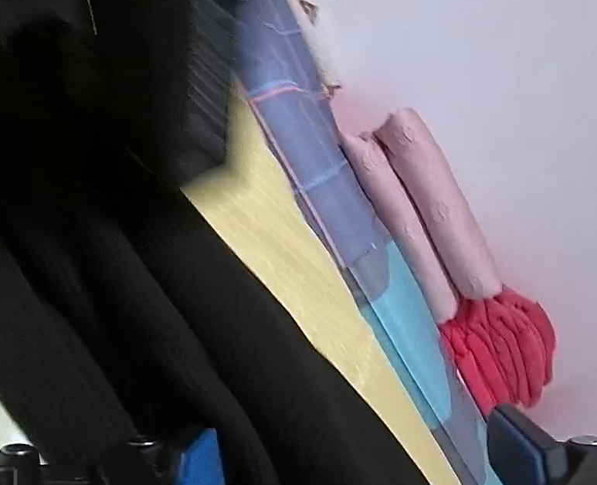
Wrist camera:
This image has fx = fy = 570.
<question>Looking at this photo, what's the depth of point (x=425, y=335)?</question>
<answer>1.09 meters</answer>
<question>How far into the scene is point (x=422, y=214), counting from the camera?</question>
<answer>1.29 meters</answer>
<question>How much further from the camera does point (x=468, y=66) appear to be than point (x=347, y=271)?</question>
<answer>0.57 meters</answer>
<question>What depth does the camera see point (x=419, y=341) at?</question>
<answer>1.02 meters</answer>
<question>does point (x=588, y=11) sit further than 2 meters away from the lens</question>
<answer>No</answer>
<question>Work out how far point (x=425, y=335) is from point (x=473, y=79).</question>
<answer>0.78 meters</answer>
